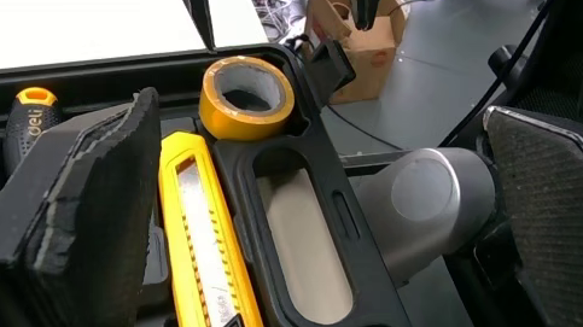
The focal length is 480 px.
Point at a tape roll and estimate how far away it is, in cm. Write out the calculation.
Location: (248, 95)
Endpoints: (201, 94), (294, 104)
Apparent size = √((294 − 201)² + (104 − 94)²) = 94 px
True size ≈ 4.8 cm
Depth = focal length × true size / apparent size = 480 × 4.8 / 94 = 24.5 cm
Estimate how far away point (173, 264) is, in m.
0.198
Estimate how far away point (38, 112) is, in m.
0.230
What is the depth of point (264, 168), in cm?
24.3
